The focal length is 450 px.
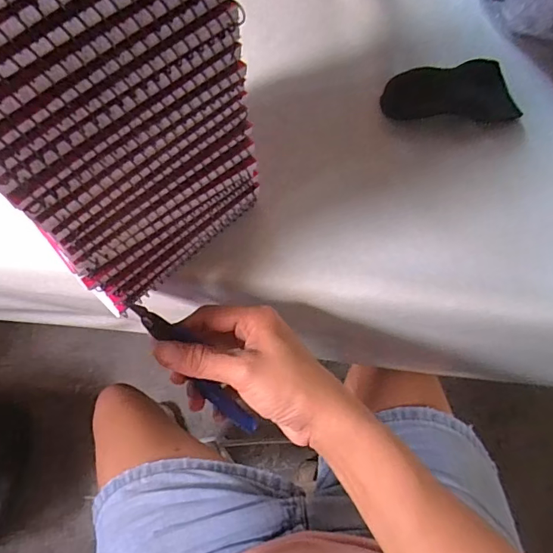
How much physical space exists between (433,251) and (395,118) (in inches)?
4.62

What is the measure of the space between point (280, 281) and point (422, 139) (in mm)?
170

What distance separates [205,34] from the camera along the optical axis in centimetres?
19.7

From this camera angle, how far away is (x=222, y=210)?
307 mm

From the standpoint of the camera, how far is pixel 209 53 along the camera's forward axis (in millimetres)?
205

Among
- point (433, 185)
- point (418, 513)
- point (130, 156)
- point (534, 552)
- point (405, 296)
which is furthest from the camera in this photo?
point (534, 552)

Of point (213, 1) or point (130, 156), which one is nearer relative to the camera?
point (213, 1)

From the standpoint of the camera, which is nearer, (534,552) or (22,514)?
(22,514)

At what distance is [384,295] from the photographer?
32.1 centimetres

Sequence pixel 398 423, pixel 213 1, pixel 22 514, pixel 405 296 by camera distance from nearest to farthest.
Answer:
pixel 213 1
pixel 405 296
pixel 398 423
pixel 22 514

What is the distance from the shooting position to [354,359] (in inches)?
20.53

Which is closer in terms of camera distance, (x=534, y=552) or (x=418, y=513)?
(x=418, y=513)

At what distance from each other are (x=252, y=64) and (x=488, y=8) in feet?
0.764

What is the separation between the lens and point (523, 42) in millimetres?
405

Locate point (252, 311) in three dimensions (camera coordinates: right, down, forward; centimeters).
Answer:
(-1.6, 2.3, 29.6)

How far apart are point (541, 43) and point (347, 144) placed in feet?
0.676

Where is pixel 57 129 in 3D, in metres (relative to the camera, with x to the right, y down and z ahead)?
(-0.083, -0.056, 0.172)

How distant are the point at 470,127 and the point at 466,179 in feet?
0.156

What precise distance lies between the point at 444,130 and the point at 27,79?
0.315m

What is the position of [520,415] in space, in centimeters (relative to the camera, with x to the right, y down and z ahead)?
(58.9, 33.4, 109.0)

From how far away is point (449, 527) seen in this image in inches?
10.14

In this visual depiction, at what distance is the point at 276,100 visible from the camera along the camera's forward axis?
1.224 feet

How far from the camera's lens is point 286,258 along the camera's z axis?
0.325 m
